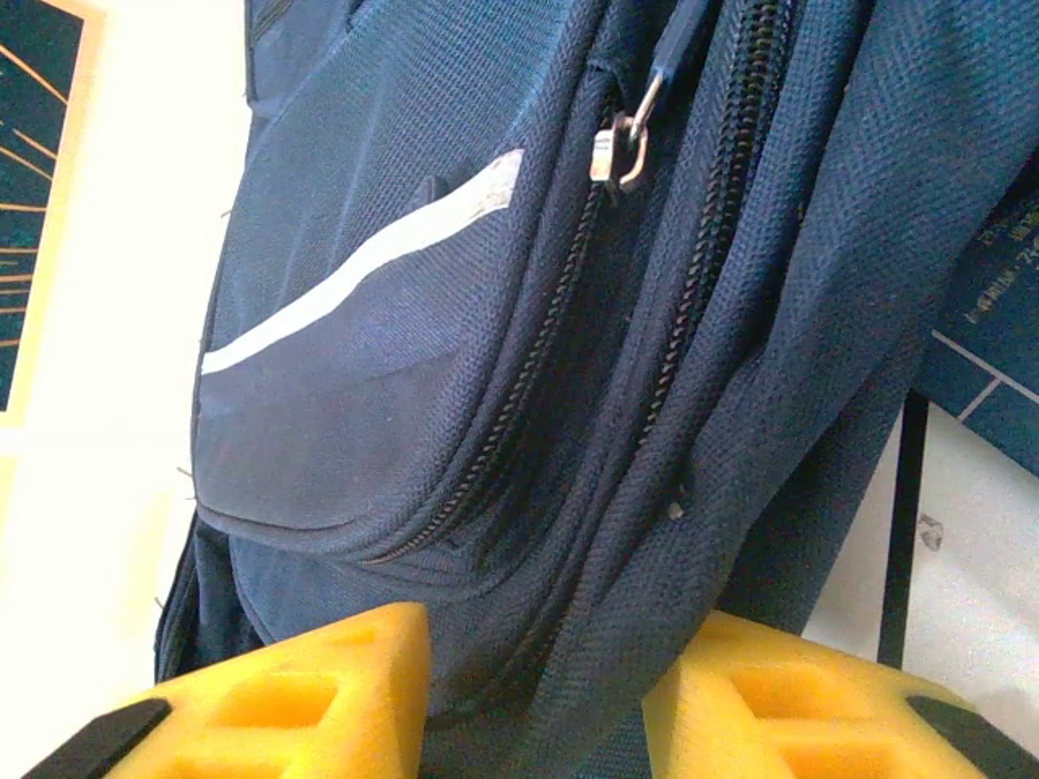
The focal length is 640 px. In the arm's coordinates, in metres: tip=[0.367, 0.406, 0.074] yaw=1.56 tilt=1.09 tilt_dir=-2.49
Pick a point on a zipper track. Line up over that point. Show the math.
Zipper track: at (478, 482)
Spot straight below the gripper: (533, 633)
Gap right in the picture ≈ 0.003 m
Gap up in the picture ≈ 0.020 m
Picture right, in the arm's axes = (cos(yaw), sin(yaw)) = (cos(1.56), sin(1.56)) = (0.011, 1.000)
Picture up, in the arm's axes = (-sin(yaw), cos(yaw)) = (-1.000, 0.011)
Move = gap right × picture right + gap up × picture up = 0.003 × (0.011, 1.000) + 0.020 × (-1.000, 0.011) = (-0.020, 0.003) m
New position = tip + move = (0.367, 0.406) + (-0.020, 0.003) = (0.347, 0.409) m
Distance to move = √((-0.020)² + 0.003²) = 0.02022 m
Lined up before moving (within 0.02 m)? 0.02022 ≥ 0.02, so no
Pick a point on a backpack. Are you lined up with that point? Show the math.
Backpack: at (582, 275)
Spot straight below the gripper: (533, 633)
Gap right in the picture ≈ 0.024 m
Gap up in the picture ≈ 0.045 m
Picture right, in the arm's axes = (cos(yaw), sin(yaw)) = (cos(1.56), sin(1.56)) = (0.011, 1.000)
Picture up, in the arm's axes = (-sin(yaw), cos(yaw)) = (-1.000, 0.011)
Move = gap right × picture right + gap up × picture up = 0.024 × (0.011, 1.000) + 0.045 × (-1.000, 0.011) = (-0.045, 0.024) m
New position = tip + move = (0.367, 0.406) + (-0.045, 0.024) = (0.322, 0.430) m
Distance to move = √((-0.045)² + 0.024²) = 0.051 m
Lined up (within 0.02 m)? 0.051 ≥ 0.02, so no
